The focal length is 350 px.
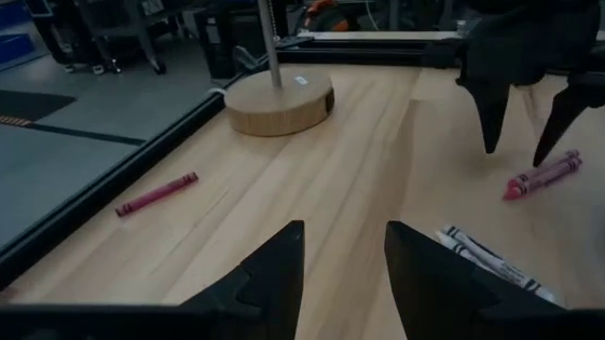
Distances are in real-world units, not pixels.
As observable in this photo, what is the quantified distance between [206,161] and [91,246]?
0.458ft

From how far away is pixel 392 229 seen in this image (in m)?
0.100

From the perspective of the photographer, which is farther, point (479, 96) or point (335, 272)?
point (479, 96)

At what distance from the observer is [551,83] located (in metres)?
0.435

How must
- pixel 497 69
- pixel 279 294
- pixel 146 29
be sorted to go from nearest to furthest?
pixel 279 294 → pixel 497 69 → pixel 146 29

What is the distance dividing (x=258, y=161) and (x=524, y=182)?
25.1cm

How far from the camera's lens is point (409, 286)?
85 mm

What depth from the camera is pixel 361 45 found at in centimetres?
60.2

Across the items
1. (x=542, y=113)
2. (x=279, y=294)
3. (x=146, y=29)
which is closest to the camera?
(x=279, y=294)

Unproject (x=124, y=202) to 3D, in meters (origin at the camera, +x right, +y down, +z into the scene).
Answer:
(-0.173, 0.032, 0.344)

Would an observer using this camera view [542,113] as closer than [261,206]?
No

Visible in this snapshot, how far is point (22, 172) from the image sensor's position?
213.8cm

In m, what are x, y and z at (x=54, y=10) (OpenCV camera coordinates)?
(-2.321, -1.494, 3.368)

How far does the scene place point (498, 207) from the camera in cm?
27.4

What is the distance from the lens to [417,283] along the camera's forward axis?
0.261ft

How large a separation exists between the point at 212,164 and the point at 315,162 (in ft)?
0.368

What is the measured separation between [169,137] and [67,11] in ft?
12.732

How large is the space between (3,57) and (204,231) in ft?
16.706

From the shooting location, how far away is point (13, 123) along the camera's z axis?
2.781m

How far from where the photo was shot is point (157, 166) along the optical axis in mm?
392

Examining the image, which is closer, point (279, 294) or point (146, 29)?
point (279, 294)

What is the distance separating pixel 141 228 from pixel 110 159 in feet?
6.782

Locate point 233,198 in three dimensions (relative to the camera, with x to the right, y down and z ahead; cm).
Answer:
(-6.4, 2.6, 32.9)
